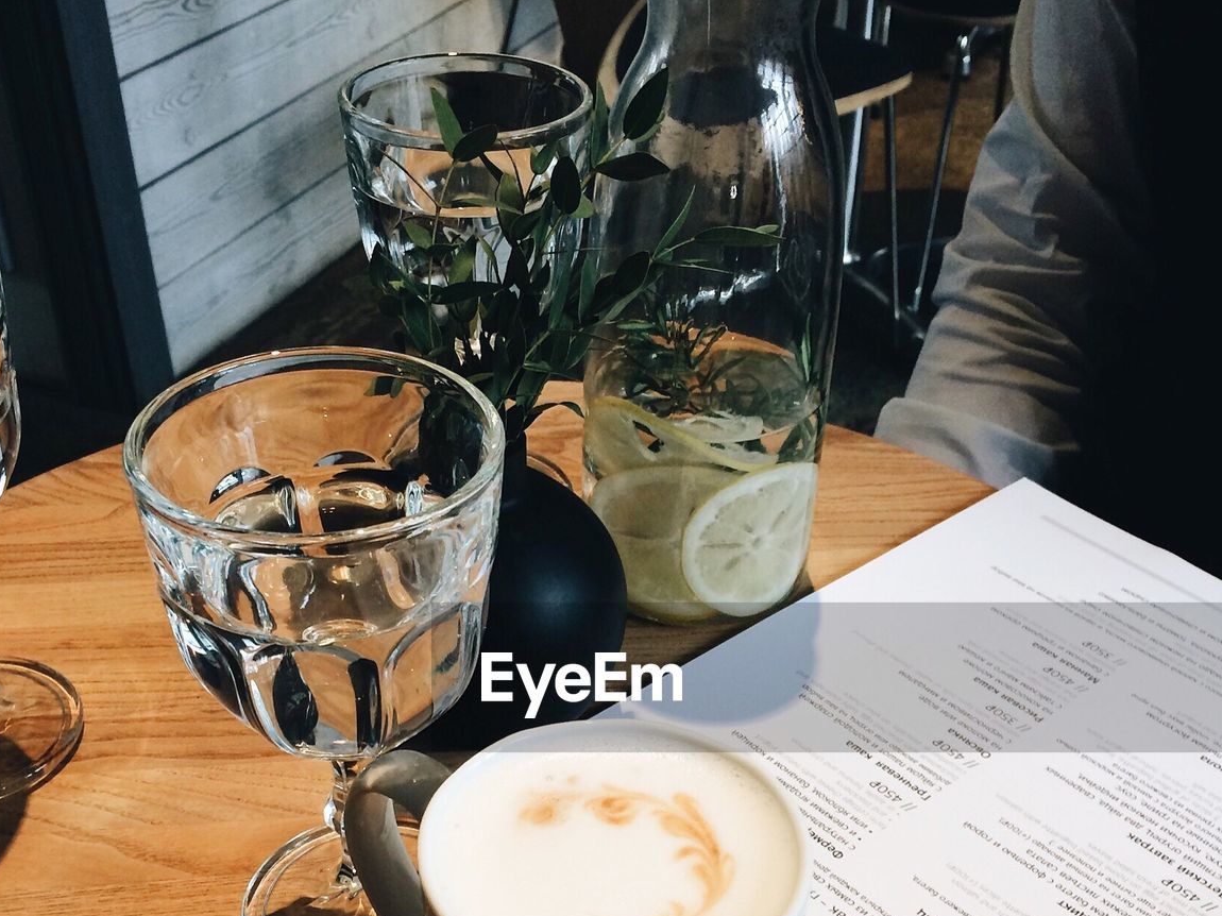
1. Compute the depth of the lemon slice in bottle @ (656,532) in camera coordinates.
[a] 25.0 inches
[b] 45.0 inches
[c] 80.9 inches
[d] 13.9 inches
a
2. what is distance between the lemon slice in bottle @ (656,532) and the clear drinking glass @ (320,598)
[a] 10.8 inches
[b] 6.9 inches
b
3. What's the depth to the clear drinking glass @ (320,598)?
[a] 10.6 inches
[b] 18.9 inches
b
4. Need the farther of pixel (1140,642) and pixel (435,807) from the camera.
[a] pixel (1140,642)
[b] pixel (435,807)
a
5. How far is the black ceramic vase @ (541,603) from pixel (435,807)?
[a] 2.8 inches
[b] 0.6 inches
[c] 5.9 inches
[d] 1.3 inches
c
